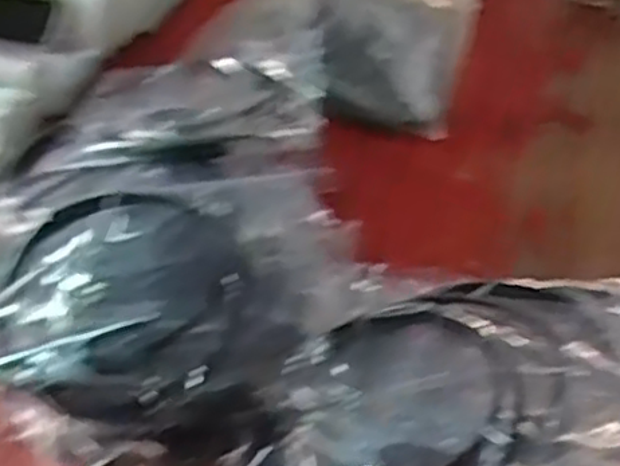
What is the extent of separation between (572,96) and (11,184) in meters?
0.632

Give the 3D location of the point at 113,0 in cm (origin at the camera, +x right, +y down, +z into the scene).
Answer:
(-24.7, -29.3, 112.7)

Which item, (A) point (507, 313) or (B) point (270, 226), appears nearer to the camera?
(A) point (507, 313)

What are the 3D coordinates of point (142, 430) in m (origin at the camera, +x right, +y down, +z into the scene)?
(-0.133, 0.158, 0.688)

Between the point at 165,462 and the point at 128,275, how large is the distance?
17.6 cm

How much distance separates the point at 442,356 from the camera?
705 mm

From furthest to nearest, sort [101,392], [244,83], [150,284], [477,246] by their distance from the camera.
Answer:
1. [244,83]
2. [477,246]
3. [150,284]
4. [101,392]

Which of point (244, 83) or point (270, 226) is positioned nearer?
point (270, 226)

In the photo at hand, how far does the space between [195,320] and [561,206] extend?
0.399m

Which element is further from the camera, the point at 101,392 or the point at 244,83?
the point at 244,83

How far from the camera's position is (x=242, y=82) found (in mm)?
1055

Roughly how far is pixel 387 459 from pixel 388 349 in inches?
4.24

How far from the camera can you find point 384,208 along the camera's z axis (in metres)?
0.880

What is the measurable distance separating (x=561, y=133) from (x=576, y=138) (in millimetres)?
18

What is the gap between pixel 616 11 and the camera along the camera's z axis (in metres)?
1.076

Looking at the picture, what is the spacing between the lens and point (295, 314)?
2.474 feet

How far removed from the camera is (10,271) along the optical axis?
76.6cm

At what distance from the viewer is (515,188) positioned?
90.8 centimetres

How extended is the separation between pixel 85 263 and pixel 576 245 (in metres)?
0.480

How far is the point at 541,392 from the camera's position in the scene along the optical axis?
0.670 meters

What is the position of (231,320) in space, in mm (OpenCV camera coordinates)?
(-67, 76, 742)

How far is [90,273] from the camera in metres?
0.776

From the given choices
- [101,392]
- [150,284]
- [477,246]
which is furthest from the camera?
[477,246]
